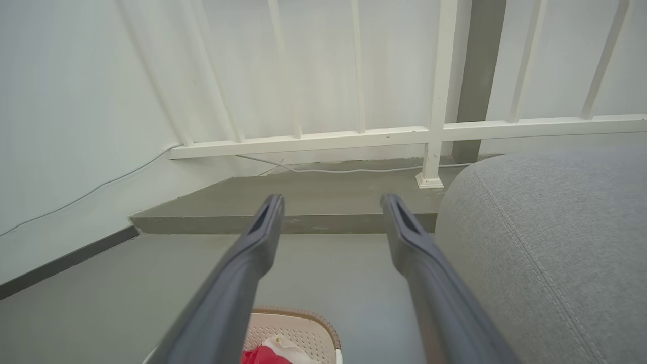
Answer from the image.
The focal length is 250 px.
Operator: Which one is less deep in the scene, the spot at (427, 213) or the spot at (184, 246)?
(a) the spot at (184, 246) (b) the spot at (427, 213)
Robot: b
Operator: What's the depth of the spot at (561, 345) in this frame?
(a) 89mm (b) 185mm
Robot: b
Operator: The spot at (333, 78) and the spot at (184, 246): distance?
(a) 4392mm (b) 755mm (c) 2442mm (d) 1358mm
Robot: b
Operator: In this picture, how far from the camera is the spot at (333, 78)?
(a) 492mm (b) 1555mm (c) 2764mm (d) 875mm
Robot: d
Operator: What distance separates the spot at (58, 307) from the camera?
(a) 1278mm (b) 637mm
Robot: b
